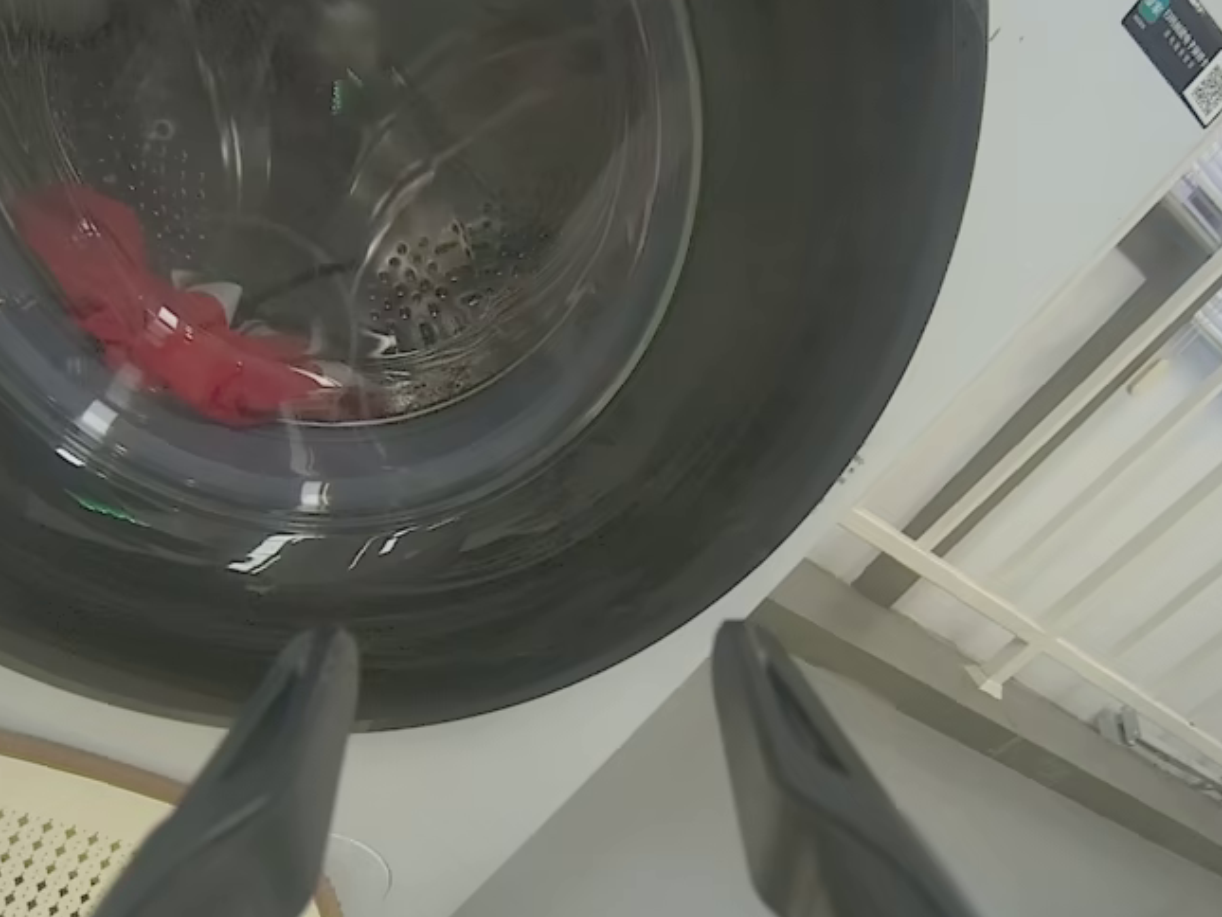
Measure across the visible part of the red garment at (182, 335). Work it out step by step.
Real size ≈ 15.7 cm
Edge pixels: (14, 203), (282, 414)
Size in the image = √((282 − 14)² + (414 − 203)²) = 341 px
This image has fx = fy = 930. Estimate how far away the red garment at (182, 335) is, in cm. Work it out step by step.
Distance = focal length × real size / size in the image = 930 × 15.7 / 341 = 42.8 cm
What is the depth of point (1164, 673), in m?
1.973
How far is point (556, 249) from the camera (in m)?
0.406
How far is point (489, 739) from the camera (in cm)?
52.7
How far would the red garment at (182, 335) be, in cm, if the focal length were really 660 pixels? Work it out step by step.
Distance = focal length × real size / size in the image = 660 × 15.7 / 341 = 30.4 cm
